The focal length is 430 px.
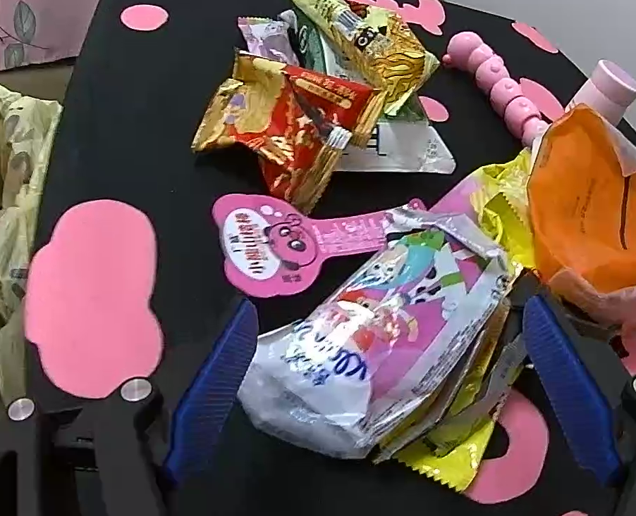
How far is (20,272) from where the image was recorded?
0.565ft

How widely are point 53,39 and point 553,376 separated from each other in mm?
684

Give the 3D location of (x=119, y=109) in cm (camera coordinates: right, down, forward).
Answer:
(-11.6, -7.9, 21.9)

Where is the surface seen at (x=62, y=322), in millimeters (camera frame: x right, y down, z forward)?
(-102, 29, 149)

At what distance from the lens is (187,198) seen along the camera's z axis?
0.645ft

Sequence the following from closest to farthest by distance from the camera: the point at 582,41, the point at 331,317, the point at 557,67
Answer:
the point at 331,317, the point at 557,67, the point at 582,41

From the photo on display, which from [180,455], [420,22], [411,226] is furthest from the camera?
[420,22]

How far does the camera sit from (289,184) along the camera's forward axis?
7.50 inches

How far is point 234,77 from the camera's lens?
214 millimetres

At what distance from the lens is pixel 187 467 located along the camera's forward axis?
73 millimetres

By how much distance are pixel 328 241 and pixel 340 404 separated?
0.246 feet

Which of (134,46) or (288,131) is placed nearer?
(288,131)

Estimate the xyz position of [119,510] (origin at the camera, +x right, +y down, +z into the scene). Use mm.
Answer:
(-31, 39, 53)

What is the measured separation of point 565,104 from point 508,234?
26.3 cm

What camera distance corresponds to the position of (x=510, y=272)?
159mm

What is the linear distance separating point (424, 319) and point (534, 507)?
0.10 meters

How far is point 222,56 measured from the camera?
0.876 ft

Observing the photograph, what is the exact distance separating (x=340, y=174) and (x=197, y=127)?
0.08 m

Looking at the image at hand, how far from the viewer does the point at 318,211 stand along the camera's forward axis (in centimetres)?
21.0

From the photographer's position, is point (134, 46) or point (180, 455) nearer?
point (180, 455)

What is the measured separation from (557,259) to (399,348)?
0.305 ft

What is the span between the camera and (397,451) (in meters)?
0.15

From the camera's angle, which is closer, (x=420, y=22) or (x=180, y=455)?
(x=180, y=455)
